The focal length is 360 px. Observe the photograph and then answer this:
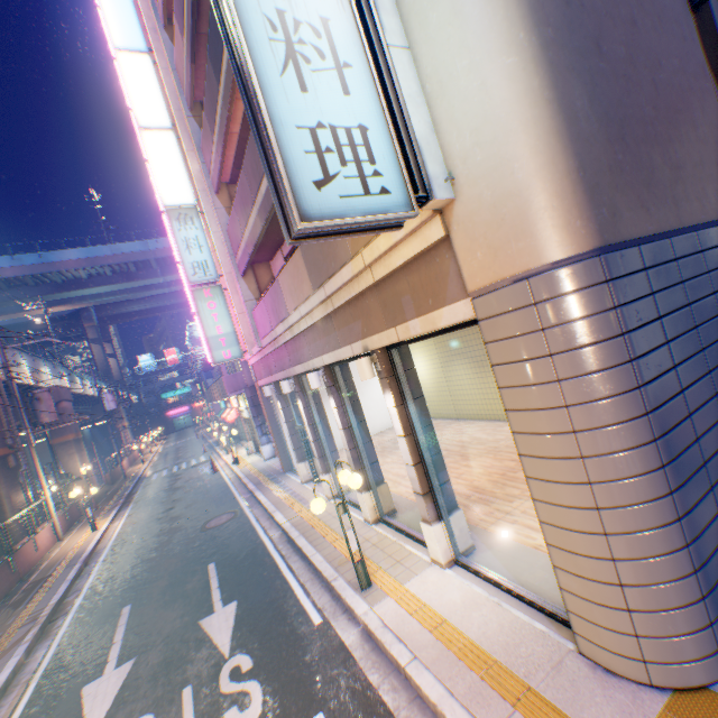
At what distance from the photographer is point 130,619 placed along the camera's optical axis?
8.62 m

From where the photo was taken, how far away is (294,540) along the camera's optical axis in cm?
968

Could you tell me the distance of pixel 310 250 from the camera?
7414mm

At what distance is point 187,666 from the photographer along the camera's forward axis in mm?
6453

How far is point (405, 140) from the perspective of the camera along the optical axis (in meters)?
3.93

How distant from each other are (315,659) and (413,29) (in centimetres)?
871

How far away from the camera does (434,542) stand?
6.65 m

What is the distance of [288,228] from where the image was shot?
3379 mm

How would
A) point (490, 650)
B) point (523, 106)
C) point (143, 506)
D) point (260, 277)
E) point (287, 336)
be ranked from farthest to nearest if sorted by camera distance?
point (143, 506)
point (260, 277)
point (287, 336)
point (490, 650)
point (523, 106)

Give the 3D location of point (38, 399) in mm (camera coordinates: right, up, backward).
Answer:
(-15070, -1927, -16891)

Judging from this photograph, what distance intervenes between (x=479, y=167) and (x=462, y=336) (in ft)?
38.5

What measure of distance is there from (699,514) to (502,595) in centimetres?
306

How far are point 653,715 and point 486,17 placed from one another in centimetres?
707

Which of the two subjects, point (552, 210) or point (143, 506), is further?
point (143, 506)

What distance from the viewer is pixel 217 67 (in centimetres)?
928

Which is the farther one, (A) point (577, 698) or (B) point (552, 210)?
(A) point (577, 698)

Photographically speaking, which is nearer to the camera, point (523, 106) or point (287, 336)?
point (523, 106)

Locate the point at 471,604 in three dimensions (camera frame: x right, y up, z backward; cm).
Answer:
(176, -382, -559)

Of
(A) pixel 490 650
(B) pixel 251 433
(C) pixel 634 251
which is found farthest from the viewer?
(B) pixel 251 433

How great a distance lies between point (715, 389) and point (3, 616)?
1750cm

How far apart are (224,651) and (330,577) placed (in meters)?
2.21

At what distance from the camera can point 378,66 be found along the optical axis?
4.06 m

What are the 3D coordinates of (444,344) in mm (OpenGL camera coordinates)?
(3859, 630, -16141)
